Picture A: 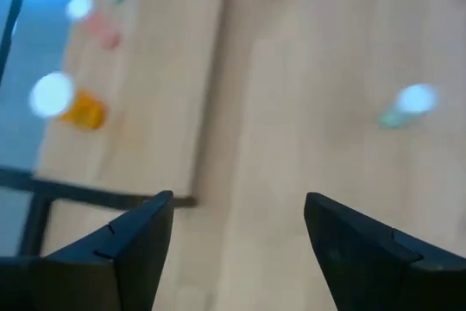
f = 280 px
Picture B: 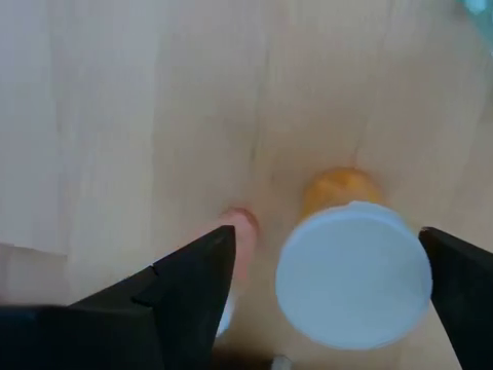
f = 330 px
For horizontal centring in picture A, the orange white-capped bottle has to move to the right.
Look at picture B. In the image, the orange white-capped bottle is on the right.
